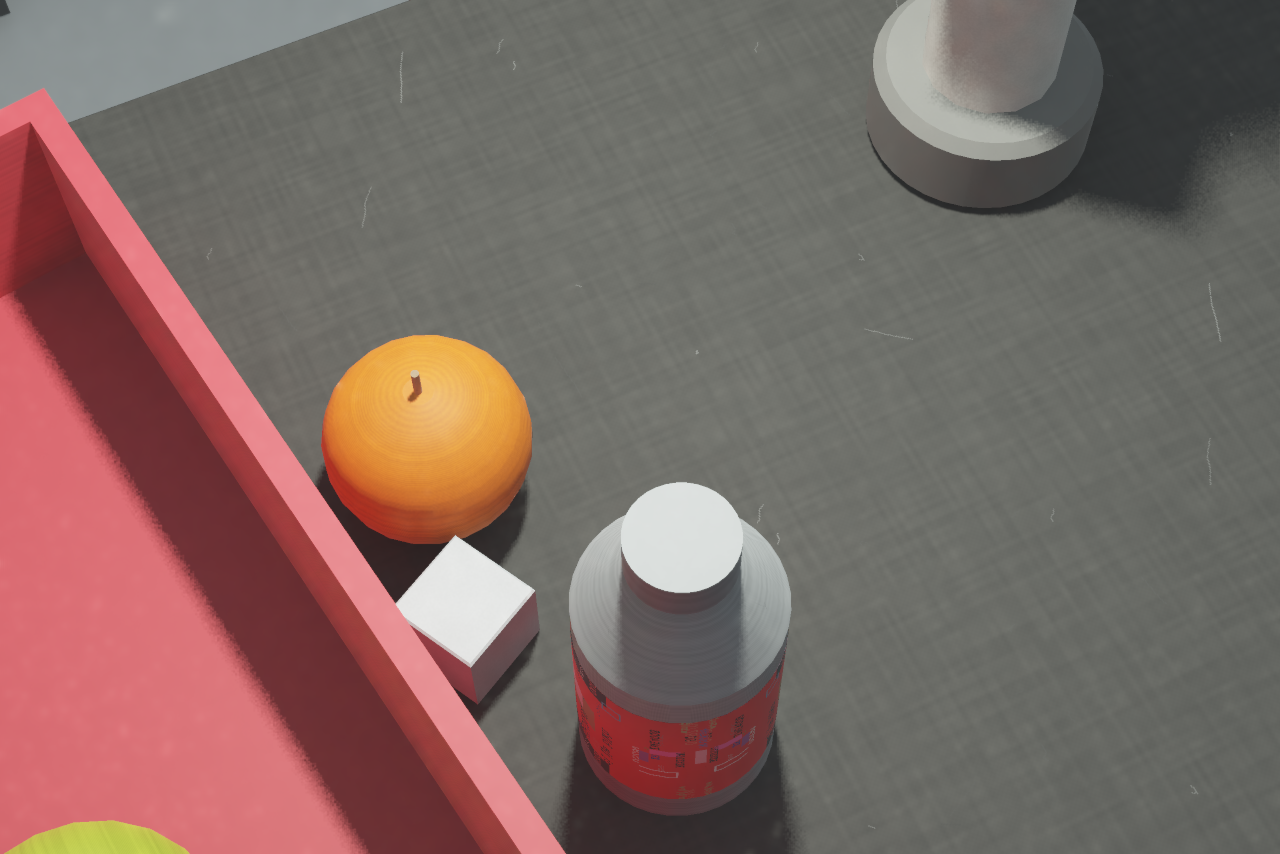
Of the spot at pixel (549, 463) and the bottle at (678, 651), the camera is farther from the spot at pixel (549, 463).
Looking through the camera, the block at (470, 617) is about 60.5 cm away.
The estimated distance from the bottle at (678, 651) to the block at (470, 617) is 10.1 cm.
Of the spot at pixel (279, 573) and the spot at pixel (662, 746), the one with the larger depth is the spot at pixel (279, 573).
